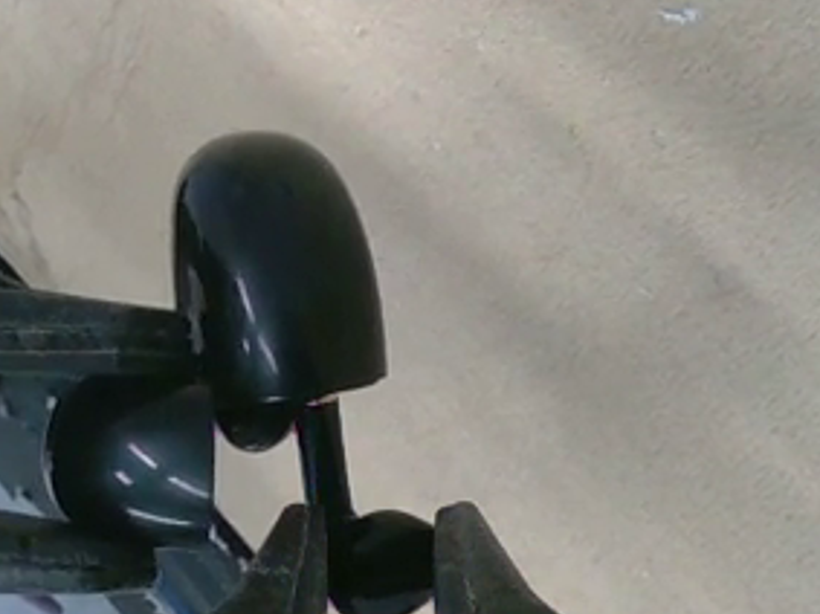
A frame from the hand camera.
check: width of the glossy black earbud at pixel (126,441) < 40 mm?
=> Yes.
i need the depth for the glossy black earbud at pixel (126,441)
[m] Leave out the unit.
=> 0.128
